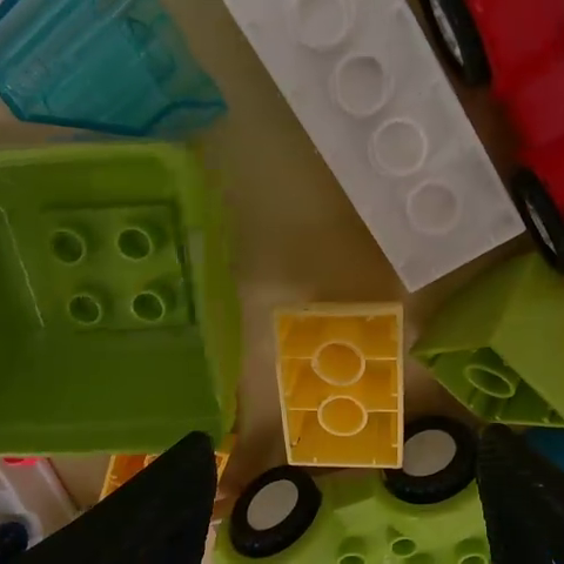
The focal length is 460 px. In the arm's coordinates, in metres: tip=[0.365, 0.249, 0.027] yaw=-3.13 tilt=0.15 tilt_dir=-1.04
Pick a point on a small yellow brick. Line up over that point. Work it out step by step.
Small yellow brick: at (341, 389)
Spot straight below the gripper: (355, 386)
Offset right in the picture ≈ -0.004 m
Offset up in the picture ≈ -0.002 m
Picture right, in the arm's axes = (cos(yaw), sin(yaw)) = (cos(-3.13), sin(-3.13)) = (-1.000, -0.012)
Picture up, in the arm's axes = (-sin(yaw), cos(yaw)) = (0.012, -1.000)
Move = offset right × picture right + offset up × picture up = -0.004 × (-1.000, -0.012) + (-0.002) × (0.012, -1.000) = (0.004, 0.002) m
New position = tip + move = (0.365, 0.249) + (0.004, 0.002) = (0.369, 0.251) m
Distance to move = √(0.004² + 0.002²) = 0.004 m
Lined up before the move (within 0.02 m)? 0.004 < 0.02, so yes
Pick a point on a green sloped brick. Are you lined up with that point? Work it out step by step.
Green sloped brick: at (512, 340)
Spot straight below the gripper: (355, 386)
Offset right in the picture ≈ 0.037 m
Offset up in the picture ≈ 0.017 m
Picture right, in the arm's axes = (cos(yaw), sin(yaw)) = (cos(-3.13), sin(-3.13)) = (-1.000, -0.012)
Picture up, in the arm's axes = (-sin(yaw), cos(yaw)) = (0.012, -1.000)
Move = offset right × picture right + offset up × picture up = 0.037 × (-1.000, -0.012) + 0.017 × (0.012, -1.000) = (-0.037, -0.017) m
New position = tip + move = (0.365, 0.249) + (-0.037, -0.017) = (0.328, 0.232) m
Distance to move = √((-0.037)² + (-0.017)²) = 0.041 m
Lined up (within 0.02 m)? 0.041 ≥ 0.02, so no
